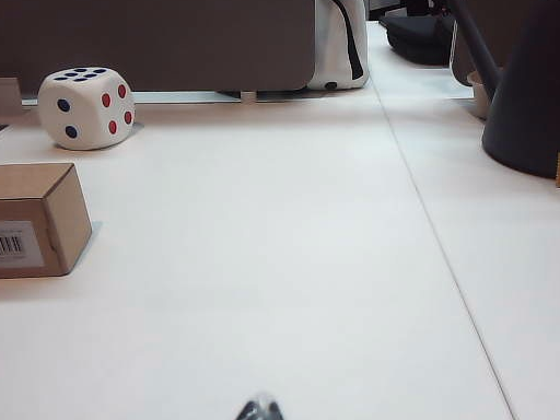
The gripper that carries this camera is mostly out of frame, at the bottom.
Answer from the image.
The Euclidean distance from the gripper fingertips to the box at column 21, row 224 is 331 mm.
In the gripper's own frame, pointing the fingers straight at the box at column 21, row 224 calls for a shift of 202 mm left and 116 mm down.
